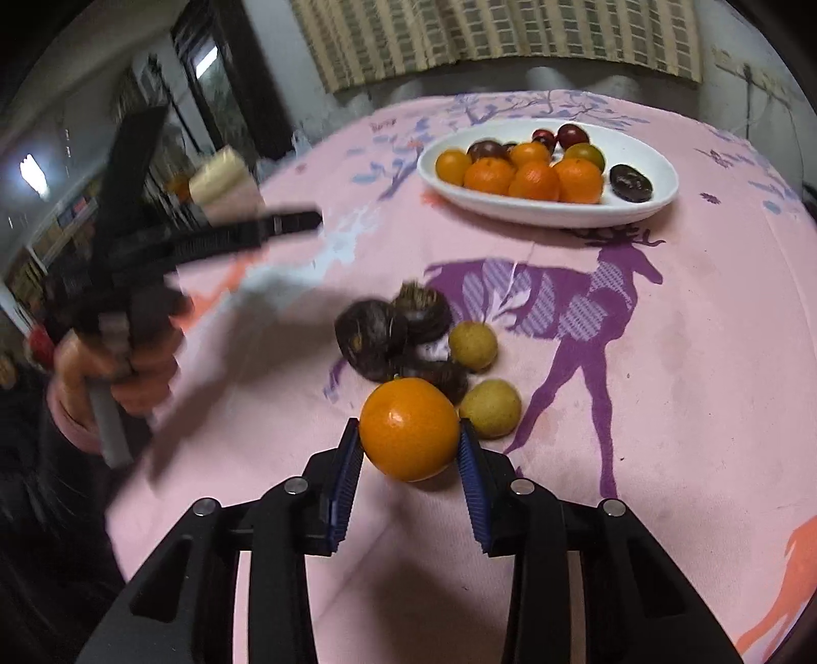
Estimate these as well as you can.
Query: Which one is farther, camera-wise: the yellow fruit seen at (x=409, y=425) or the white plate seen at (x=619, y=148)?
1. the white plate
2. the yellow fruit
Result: 1
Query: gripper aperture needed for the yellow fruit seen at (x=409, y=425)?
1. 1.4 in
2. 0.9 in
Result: 1
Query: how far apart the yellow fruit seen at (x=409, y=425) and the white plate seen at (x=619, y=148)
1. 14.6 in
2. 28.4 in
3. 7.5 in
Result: 1
